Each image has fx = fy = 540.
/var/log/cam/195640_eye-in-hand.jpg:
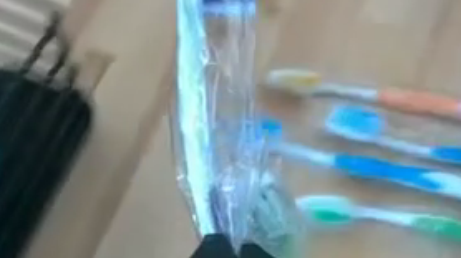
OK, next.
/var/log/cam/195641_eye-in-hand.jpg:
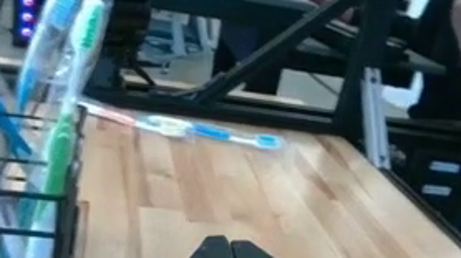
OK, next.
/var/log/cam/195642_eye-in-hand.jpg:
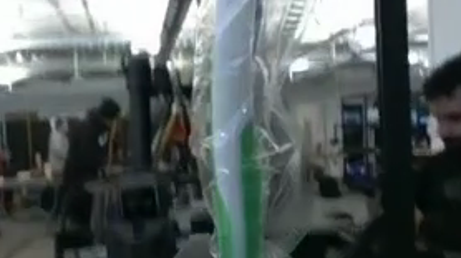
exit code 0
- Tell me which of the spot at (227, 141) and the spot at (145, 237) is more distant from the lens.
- The spot at (145, 237).
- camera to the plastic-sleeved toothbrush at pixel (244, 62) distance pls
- 89 millimetres.
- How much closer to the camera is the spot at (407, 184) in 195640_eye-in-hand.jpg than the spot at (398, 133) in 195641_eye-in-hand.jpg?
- 529 millimetres.
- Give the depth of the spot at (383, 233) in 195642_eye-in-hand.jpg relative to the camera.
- 773 millimetres.
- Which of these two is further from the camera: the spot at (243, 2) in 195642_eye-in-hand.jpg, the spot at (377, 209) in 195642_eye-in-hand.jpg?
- The spot at (377, 209) in 195642_eye-in-hand.jpg.
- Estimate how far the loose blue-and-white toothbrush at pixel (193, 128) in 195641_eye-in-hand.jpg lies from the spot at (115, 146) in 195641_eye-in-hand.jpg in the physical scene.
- 137 millimetres.
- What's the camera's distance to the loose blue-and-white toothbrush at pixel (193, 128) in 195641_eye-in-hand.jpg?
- 716 millimetres.
